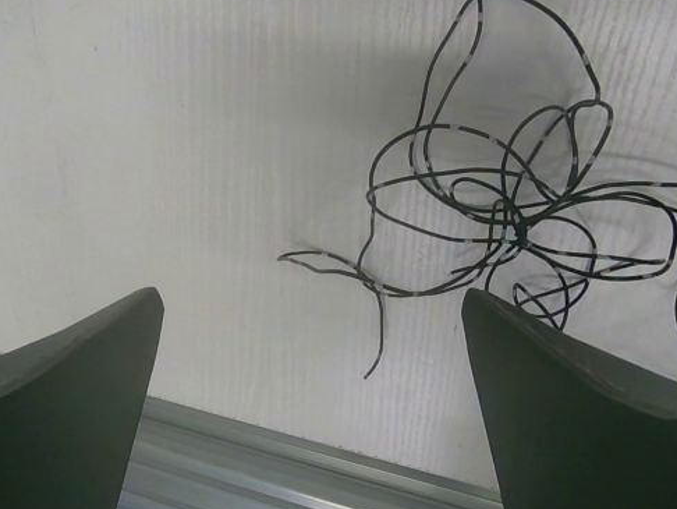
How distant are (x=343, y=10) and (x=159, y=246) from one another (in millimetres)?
143

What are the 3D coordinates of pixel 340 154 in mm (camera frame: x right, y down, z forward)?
(1, -42, 226)

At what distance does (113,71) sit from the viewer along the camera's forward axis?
9.43 inches

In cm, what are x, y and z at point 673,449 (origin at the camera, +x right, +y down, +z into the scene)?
(3.9, 2.3, 6.5)

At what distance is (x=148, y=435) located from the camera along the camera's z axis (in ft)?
1.061

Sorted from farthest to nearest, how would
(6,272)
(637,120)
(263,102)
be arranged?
(6,272) > (263,102) > (637,120)

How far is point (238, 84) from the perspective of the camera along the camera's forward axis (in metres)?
0.226

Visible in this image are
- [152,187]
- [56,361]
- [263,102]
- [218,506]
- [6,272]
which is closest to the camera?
[56,361]

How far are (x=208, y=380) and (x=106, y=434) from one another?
0.190 metres

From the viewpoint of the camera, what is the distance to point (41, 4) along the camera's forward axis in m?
0.236

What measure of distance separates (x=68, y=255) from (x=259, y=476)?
165 millimetres

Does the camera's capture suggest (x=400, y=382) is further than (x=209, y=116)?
Yes

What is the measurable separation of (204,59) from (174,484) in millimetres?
258

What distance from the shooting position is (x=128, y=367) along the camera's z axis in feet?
0.402

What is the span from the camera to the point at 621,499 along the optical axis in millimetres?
75

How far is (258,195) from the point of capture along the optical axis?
9.61 inches

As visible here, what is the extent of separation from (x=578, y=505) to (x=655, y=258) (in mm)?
152

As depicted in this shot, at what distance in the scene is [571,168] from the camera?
8.09 inches

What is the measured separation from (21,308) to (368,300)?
0.702ft

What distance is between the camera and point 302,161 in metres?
0.232

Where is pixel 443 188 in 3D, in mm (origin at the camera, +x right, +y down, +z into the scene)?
(42, -26, 221)

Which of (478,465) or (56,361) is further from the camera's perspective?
(478,465)

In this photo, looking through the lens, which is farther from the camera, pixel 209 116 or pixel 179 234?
pixel 179 234
